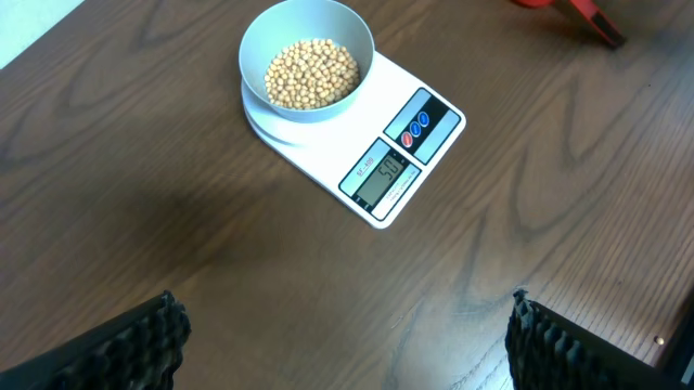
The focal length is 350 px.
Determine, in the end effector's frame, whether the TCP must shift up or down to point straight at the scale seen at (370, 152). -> down
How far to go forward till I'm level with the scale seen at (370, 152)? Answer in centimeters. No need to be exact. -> 26
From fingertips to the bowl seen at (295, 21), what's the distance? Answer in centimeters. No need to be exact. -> 32
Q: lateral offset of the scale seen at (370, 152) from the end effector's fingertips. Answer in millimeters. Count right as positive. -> +20
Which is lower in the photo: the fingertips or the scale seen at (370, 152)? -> the fingertips
